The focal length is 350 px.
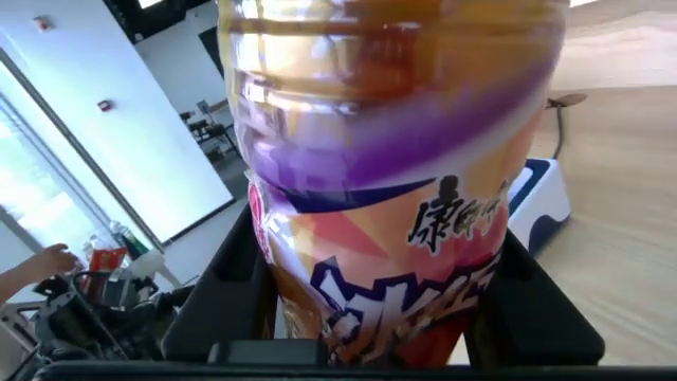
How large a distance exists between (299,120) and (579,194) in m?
0.418

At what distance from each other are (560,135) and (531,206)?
23.8cm

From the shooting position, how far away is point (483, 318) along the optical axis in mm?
79

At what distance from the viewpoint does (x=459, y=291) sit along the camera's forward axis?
0.076m

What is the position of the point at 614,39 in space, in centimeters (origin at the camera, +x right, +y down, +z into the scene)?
(39.6, -21.4, 49.3)

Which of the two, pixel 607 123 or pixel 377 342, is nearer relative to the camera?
pixel 377 342

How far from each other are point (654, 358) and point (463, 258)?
10.06 inches

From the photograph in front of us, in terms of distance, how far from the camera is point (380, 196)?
0.061 m

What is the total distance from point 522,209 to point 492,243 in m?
0.270

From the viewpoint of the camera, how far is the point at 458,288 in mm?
75

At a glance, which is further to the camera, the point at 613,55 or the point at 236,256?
the point at 613,55

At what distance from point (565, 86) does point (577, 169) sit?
26.5 centimetres

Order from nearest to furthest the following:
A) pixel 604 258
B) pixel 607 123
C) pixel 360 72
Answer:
pixel 360 72 → pixel 604 258 → pixel 607 123

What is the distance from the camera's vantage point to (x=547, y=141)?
0.493 metres

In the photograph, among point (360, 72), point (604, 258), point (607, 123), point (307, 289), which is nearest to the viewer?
point (360, 72)

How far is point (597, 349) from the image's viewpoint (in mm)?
65

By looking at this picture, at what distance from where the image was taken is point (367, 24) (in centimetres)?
5.0

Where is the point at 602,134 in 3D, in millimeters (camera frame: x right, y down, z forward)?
(342, -70, 444)

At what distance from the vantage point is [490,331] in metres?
0.076

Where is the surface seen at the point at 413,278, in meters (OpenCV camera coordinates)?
(0.015, 0.018, 0.069)

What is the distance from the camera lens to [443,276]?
0.072m

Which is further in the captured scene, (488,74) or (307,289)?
(307,289)
